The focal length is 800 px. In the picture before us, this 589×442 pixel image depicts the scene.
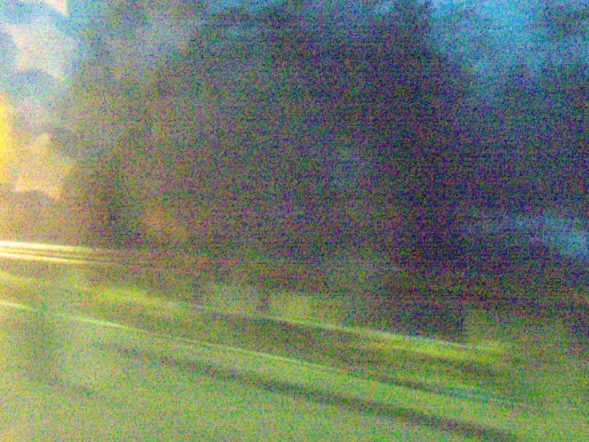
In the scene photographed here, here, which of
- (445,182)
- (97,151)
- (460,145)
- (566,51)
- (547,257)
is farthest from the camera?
(547,257)

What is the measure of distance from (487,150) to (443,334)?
22869 mm

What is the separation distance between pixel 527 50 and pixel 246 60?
1394 centimetres

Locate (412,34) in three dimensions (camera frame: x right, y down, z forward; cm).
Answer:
(692, -1050, 4533)

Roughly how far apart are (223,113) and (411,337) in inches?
595

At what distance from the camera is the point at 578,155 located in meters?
33.8

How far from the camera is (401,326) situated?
1663 inches

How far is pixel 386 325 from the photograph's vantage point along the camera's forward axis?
4121 cm

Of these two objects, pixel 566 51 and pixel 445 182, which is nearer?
pixel 566 51

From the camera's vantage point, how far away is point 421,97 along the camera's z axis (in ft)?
142

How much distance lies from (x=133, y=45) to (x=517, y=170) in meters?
31.8

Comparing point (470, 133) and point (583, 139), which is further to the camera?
point (470, 133)

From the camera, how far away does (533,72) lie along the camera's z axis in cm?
3833

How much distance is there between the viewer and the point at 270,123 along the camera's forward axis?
1429 inches

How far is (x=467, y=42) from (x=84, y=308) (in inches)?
2713

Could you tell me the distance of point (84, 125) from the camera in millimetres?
60588

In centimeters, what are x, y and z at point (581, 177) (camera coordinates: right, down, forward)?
(1146, -169, 3050)

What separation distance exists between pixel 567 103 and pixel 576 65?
1938 mm

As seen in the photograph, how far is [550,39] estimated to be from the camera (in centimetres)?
3298

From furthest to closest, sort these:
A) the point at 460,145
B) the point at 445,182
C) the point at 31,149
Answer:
the point at 445,182 > the point at 460,145 > the point at 31,149

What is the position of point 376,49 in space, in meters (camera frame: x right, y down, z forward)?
(4.33, -8.70, 41.01)

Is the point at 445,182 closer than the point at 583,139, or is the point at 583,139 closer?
the point at 583,139

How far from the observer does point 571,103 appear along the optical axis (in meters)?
36.7
